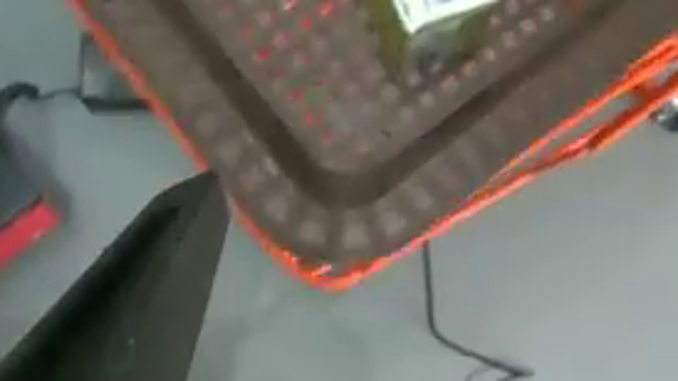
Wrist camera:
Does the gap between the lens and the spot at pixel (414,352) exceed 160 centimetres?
no
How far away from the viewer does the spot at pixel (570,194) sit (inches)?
44.6
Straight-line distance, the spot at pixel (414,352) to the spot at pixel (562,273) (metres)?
0.238
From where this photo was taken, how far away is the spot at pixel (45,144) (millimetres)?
1150
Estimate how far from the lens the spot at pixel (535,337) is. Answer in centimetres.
108.8
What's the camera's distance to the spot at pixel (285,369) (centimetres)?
107.7
